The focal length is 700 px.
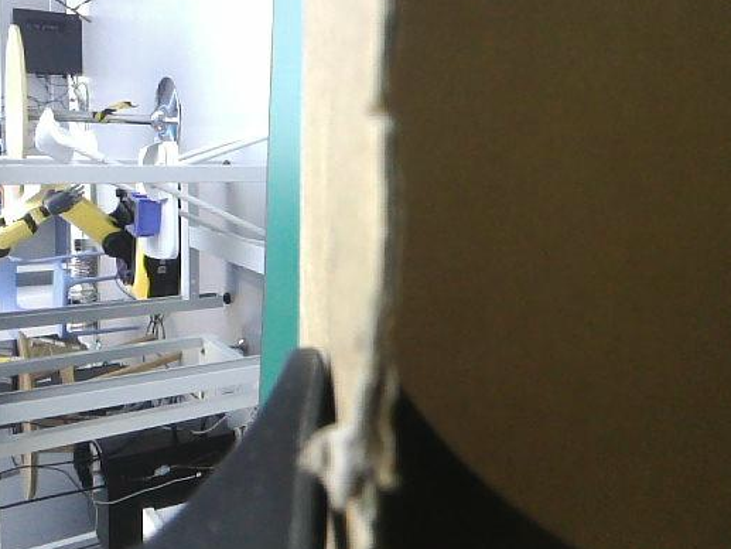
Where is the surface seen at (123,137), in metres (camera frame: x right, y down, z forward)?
(-0.886, -0.500, 2.498)

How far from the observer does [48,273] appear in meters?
2.231

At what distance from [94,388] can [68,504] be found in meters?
0.351

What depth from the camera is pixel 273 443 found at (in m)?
0.087

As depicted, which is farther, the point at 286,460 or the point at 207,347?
the point at 207,347

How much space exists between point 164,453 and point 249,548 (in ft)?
5.052

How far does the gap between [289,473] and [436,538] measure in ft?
0.065

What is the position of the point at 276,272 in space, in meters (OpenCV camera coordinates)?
(-0.069, -0.002, 0.539)

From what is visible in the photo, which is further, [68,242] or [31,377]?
[68,242]

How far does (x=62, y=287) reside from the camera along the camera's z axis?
216.7cm

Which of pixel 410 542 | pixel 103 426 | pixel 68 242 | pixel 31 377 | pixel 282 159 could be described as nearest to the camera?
pixel 410 542

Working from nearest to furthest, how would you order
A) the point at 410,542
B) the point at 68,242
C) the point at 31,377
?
the point at 410,542
the point at 31,377
the point at 68,242

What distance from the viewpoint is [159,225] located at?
5.803 ft

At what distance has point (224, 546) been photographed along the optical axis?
0.218ft

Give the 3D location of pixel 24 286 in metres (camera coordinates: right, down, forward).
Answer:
(-1.070, 0.038, 2.171)

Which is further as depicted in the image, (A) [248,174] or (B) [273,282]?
(A) [248,174]

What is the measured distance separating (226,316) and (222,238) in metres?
0.256

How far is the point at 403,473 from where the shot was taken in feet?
0.265

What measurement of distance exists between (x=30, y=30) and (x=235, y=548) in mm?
3308

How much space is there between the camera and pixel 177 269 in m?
1.935

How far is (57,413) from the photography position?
117.0 cm

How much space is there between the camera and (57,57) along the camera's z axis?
2.916m

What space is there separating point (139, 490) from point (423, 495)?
4.961ft
